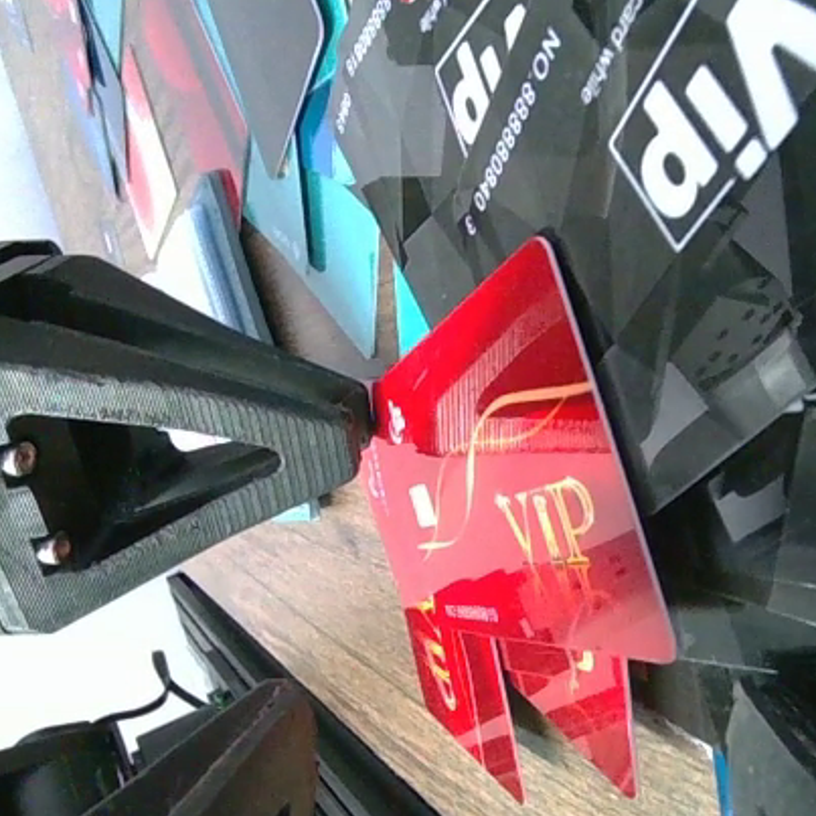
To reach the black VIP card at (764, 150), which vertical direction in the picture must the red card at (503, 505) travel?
up

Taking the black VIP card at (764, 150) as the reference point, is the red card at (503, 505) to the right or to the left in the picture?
left

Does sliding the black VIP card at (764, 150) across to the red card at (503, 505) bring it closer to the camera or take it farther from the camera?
farther

